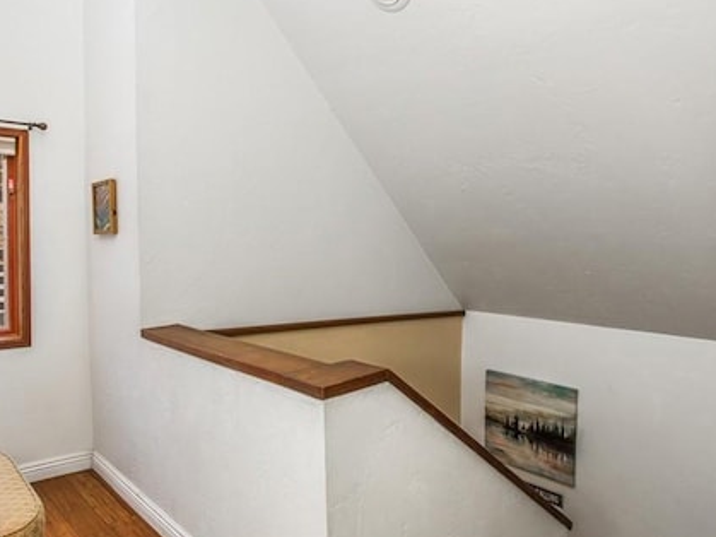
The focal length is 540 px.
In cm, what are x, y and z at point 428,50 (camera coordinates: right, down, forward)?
(32, -101, 249)

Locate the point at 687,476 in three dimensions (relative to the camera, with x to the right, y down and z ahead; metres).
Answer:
(1.80, 1.14, 3.26)

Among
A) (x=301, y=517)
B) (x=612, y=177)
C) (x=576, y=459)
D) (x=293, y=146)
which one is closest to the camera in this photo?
(x=301, y=517)

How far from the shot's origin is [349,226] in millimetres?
3358

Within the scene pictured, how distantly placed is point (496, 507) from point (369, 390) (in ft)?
3.25

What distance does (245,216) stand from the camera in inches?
112

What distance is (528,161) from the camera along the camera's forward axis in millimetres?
2694

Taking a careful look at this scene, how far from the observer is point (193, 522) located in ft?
7.33

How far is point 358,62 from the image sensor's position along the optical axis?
2.78 metres

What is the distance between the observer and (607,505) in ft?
11.8

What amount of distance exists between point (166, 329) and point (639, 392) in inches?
108

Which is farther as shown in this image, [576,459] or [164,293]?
[576,459]

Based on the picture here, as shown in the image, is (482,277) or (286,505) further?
(482,277)

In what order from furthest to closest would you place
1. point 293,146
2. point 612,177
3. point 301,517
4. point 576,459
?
1. point 576,459
2. point 293,146
3. point 612,177
4. point 301,517

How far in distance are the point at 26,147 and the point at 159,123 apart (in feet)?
3.00

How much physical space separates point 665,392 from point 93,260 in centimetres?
334

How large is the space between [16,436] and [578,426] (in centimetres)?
341

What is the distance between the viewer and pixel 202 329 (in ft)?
8.86

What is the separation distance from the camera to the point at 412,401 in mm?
1857

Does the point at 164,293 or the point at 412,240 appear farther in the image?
the point at 412,240

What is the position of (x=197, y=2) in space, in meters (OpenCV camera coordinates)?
(-0.82, -1.36, 2.61)

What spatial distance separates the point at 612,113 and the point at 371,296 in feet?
5.85

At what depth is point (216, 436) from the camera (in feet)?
6.76
